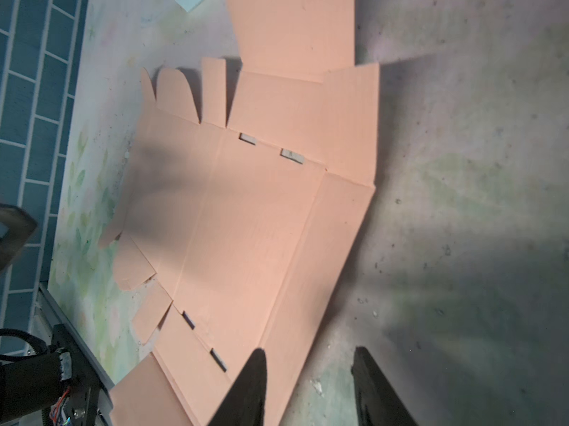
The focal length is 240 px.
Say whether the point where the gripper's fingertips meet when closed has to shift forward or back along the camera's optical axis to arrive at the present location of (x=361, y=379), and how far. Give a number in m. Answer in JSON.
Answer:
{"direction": "back", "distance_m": 0.017}

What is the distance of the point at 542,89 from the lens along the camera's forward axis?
82 mm

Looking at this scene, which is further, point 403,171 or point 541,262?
point 403,171

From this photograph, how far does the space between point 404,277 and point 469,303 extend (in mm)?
25

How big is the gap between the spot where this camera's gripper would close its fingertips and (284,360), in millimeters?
50

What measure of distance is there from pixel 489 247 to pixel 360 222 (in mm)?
51

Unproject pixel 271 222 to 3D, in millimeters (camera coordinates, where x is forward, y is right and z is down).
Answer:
(158, -7, 6)

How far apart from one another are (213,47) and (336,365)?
0.831 feet

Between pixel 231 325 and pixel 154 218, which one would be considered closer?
pixel 231 325

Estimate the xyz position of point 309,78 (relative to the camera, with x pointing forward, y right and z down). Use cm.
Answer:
(14.9, 1.6, -7.7)

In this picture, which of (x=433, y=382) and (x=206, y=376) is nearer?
(x=433, y=382)

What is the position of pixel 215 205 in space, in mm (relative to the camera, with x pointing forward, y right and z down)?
(199, -54, -5)

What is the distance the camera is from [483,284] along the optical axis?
0.085 metres

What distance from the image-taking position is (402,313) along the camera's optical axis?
0.102m

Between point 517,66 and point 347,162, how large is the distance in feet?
0.237

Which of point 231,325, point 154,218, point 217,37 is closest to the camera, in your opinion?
point 231,325

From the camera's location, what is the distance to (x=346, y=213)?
0.122 meters

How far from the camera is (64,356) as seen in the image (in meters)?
0.355

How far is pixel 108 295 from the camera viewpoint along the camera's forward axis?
32.5 cm

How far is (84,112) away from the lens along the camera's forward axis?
19.13 inches

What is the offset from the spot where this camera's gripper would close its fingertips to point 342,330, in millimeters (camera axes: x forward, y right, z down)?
(27, 22, 2)

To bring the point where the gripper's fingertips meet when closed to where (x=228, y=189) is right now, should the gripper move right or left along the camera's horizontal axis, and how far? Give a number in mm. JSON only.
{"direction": "left", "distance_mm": 49}

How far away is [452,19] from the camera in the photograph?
104 mm

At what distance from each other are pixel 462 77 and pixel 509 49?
0.017 m

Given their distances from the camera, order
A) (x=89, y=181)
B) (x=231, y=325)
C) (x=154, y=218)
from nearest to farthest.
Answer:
(x=231, y=325), (x=154, y=218), (x=89, y=181)

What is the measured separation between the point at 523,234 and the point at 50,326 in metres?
0.688

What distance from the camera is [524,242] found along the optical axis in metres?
0.080
